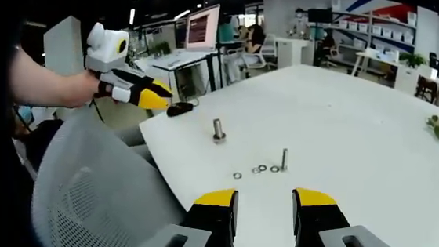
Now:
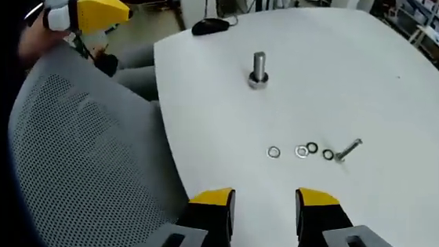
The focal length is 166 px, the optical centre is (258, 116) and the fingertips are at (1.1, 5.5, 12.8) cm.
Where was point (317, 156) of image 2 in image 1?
[267, 171]
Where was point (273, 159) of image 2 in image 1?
[237, 180]
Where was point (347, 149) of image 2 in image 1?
[282, 160]
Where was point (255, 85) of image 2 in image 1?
[219, 141]
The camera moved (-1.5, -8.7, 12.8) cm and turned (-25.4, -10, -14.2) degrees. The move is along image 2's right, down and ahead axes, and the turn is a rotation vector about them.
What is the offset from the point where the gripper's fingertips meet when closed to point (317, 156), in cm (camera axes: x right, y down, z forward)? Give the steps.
Same point in image 1: (267, 171)
Lens distortion: small
Corrected for the turn = (267, 171) rotated by (25.4, 10, 14.2) degrees = (291, 100)
Disparity in y = 100 - 156 = -56 px
Pixels from centre = 100 - 116 = -16 px
Depth = (focal length * move down - pixels from centre * move ahead) / disparity = (166 * (-8.7) - (-16) * 12.8) / (-56) = (-1444.2 - (-204.8)) / (-56) = -1239.4 / (-56) = 22.1 cm
Right of the camera: about 8.4 cm
Down from the camera: about 5.6 cm
Offset = (right, down, depth) - fingertips = (8.4, 5.6, 22.1) - (1.1, 5.5, 12.8) = (7.3, 0.1, 9.3) cm
Between the fingers? no
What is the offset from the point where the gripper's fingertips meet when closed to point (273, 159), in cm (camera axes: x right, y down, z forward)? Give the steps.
Same point in image 1: (237, 180)
Lens distortion: small
Corrected for the turn = (237, 180) rotated by (25.4, 10, 14.2) degrees = (261, 101)
Disparity in y = 101 - 159 = -58 px
Pixels from centre = 101 - 116 = -15 px
Depth = (focal length * move down - pixels from centre * move ahead) / disparity = (166 * (-8.7) - (-15) * 12.8) / (-58) = (-1444.2 - (-192)) / (-58) = -1252.2 / (-58) = 21.6 cm
Right of the camera = (x - centre x) * depth / focal length = (273 - 258) * 21.6 / 166 = 2.0 cm
Down from the camera = (y - centre y) * depth / focal length = (159 - 116) * 21.6 / 166 = 5.6 cm
Offset = (right, down, depth) - fingertips = (2.0, 5.6, 21.6) - (1.1, 5.5, 12.8) = (0.9, 0.1, 8.8) cm
Between the fingers? no
